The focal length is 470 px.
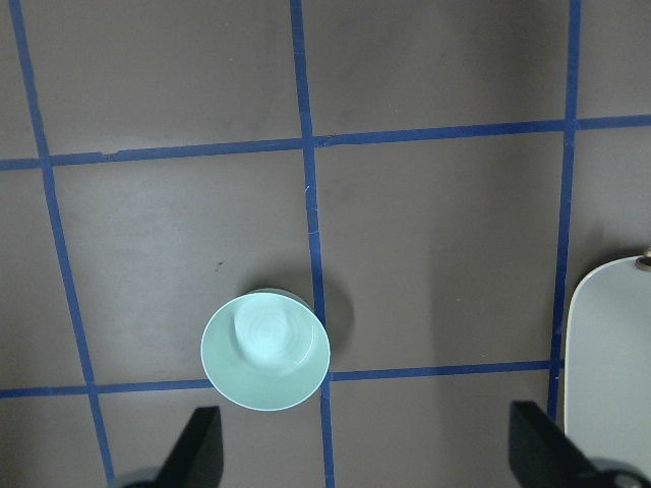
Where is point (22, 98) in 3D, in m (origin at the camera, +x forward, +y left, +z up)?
(0.420, 0.272, 0.130)

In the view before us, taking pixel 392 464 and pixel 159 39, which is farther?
pixel 392 464

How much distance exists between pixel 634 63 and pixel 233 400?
468mm

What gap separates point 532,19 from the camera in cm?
39.9

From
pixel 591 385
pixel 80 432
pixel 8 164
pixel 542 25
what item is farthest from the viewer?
pixel 80 432

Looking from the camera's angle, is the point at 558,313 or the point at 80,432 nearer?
the point at 558,313

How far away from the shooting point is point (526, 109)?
0.418 metres

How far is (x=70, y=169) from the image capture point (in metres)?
0.436

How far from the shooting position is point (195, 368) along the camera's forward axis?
1.594ft

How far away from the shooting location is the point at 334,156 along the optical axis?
1.410ft

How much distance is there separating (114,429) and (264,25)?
1.426ft

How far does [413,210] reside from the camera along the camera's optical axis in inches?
17.39

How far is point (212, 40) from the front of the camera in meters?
0.406

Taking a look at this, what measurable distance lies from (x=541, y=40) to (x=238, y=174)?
28.9cm

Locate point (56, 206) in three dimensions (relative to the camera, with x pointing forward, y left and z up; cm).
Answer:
(44.5, 25.5, 3.5)

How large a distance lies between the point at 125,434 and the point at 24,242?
0.740 ft

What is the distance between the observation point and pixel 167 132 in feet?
1.398

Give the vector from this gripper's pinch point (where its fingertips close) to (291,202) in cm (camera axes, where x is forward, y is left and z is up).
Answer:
(28.1, 4.6, 9.6)

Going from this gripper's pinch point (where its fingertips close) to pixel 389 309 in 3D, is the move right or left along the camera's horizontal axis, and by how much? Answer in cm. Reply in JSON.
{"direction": "right", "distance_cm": 4.9}

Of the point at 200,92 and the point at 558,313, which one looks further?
the point at 558,313

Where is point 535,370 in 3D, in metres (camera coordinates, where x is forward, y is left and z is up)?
(0.482, -0.212, -0.129)

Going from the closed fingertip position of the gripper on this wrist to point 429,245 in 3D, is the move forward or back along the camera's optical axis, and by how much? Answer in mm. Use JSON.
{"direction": "forward", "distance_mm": 290}

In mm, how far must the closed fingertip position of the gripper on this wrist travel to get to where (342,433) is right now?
371

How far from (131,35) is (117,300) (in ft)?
0.810

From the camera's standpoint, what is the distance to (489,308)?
1.527 feet

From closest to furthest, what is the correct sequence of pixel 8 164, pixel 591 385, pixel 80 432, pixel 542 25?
pixel 542 25, pixel 8 164, pixel 591 385, pixel 80 432

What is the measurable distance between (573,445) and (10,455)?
1.967 feet
